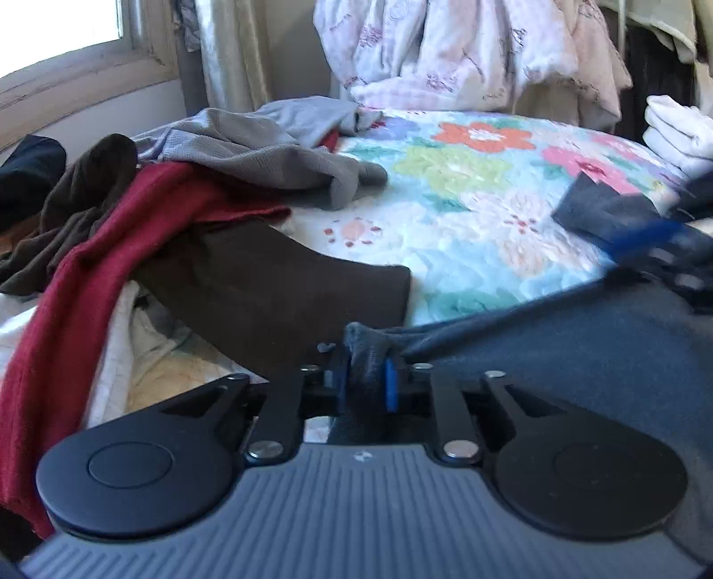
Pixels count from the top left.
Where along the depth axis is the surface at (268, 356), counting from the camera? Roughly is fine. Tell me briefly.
Maybe 6 in.

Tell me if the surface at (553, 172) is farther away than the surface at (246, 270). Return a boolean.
true

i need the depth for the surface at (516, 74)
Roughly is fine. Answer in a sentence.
It's about 25 in away.

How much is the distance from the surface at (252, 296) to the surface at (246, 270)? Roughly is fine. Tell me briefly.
Close to 1 in.

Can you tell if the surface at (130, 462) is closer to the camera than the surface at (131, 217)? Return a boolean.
true

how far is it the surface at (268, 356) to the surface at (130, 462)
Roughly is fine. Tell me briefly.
~5 in

